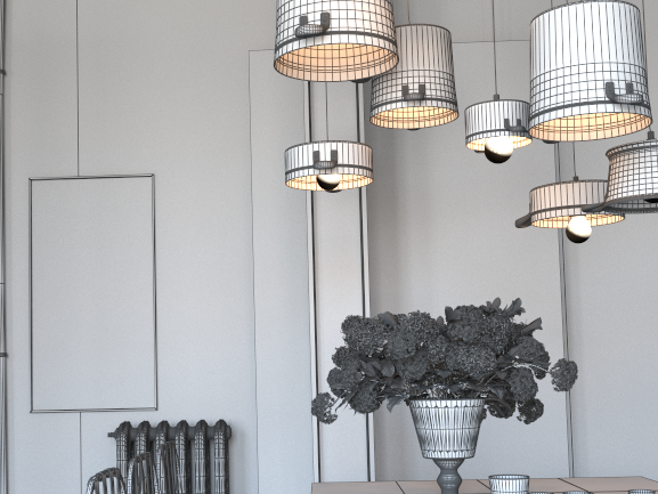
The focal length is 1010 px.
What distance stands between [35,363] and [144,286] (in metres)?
0.75

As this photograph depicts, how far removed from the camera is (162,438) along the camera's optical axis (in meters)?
5.22

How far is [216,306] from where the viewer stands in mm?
5646

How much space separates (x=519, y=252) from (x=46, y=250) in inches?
104

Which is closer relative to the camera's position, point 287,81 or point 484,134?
point 484,134

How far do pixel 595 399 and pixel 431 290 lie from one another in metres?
1.10

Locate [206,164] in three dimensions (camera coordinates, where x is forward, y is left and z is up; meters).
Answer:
(5.75, 0.70, 0.47)

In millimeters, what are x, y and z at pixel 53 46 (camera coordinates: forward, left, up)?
(5827, 1596, 1159)

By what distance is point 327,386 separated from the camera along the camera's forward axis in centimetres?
498

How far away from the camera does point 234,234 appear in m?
5.70

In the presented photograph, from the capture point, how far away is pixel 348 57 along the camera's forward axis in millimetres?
3585

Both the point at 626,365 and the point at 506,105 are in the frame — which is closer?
the point at 506,105

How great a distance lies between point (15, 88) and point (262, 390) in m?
2.26

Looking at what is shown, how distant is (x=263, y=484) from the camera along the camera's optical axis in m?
5.36

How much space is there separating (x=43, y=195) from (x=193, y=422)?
1547mm

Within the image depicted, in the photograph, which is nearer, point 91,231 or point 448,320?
point 448,320

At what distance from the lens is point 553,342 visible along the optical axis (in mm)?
5467

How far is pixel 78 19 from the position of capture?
5.85 m

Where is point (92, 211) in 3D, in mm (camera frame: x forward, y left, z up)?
(5700, 1342, 201)

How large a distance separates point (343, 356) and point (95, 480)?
44.3 inches

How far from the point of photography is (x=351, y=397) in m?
3.10
